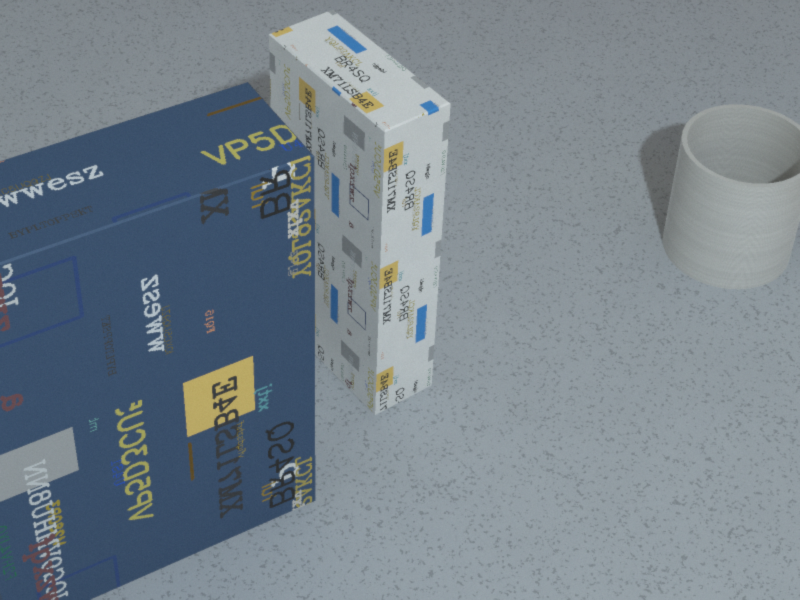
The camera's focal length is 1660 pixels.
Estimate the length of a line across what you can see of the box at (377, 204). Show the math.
Real span: about 20.5 cm
Edge pixels: (345, 20), (412, 394)
Apparent span = sqrt((412 - 345)^2 + (394 - 20)^2) = 380 px
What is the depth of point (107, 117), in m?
1.064
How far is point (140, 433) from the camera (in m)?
0.736
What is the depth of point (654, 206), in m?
1.018
